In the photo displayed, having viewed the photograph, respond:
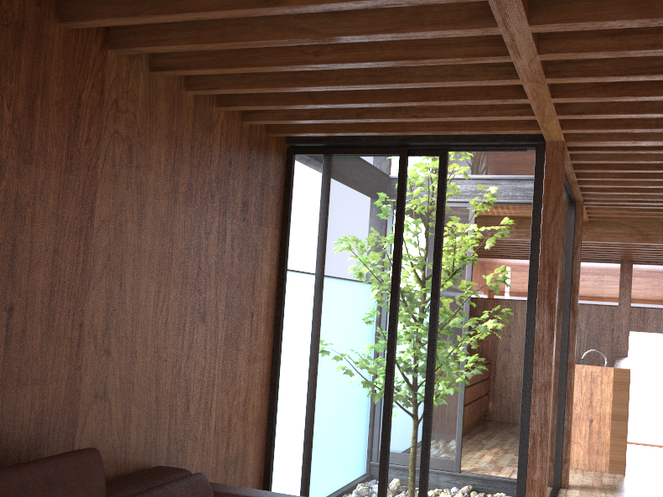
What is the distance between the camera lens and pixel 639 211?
6.20m

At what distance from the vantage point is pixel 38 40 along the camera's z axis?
8.89 ft

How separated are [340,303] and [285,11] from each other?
220 cm

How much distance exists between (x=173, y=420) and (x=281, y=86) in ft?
5.37

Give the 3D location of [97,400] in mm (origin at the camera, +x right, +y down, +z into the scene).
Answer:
(-944, 615, 3051)

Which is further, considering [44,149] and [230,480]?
[230,480]

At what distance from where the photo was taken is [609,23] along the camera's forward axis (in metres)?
2.36

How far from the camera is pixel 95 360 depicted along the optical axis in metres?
3.03

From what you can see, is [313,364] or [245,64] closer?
[245,64]

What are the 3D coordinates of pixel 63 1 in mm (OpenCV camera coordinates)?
(-971, -896, 2800)

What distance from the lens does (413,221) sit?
4323mm

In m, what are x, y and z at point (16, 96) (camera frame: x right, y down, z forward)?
(-1.07, -0.52, 2.62)

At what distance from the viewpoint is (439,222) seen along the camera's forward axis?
425 cm

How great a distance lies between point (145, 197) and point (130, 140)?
10.1 inches

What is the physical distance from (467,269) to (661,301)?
12.5 ft

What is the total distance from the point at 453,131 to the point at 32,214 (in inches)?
85.3

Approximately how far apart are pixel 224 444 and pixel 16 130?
207 cm

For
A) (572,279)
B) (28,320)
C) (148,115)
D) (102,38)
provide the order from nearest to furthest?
(28,320), (102,38), (148,115), (572,279)

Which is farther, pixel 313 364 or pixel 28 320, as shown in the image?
pixel 313 364

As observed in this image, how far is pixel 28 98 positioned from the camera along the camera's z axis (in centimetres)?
267

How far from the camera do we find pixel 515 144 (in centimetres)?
412

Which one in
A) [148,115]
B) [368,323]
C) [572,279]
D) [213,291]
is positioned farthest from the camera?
[572,279]

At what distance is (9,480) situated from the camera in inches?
92.4
